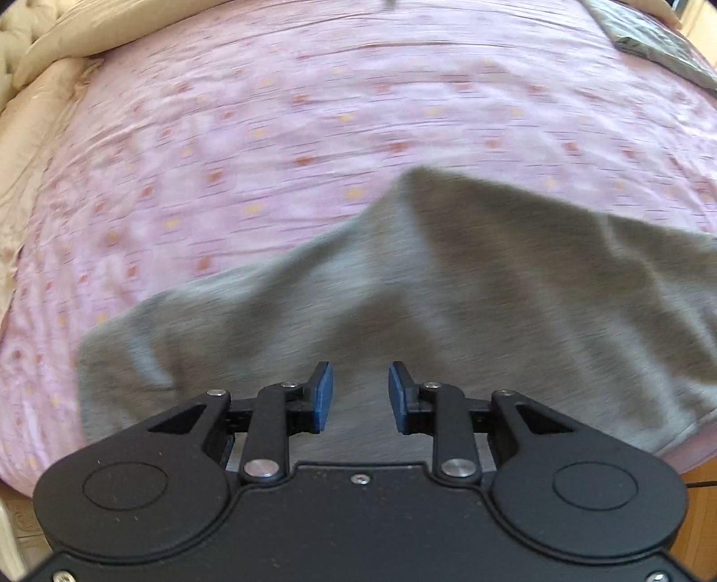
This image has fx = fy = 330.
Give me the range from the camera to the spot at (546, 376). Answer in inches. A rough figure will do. That's 8 in.
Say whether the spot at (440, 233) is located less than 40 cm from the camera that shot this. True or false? True.
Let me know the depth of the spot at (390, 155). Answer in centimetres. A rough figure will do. It's 25 cm away.
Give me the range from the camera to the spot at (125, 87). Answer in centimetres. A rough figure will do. Depth: 35 cm.
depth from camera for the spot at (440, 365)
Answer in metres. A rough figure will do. About 0.19 m.
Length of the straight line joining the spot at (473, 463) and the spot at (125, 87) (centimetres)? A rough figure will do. It comes to 60 cm.
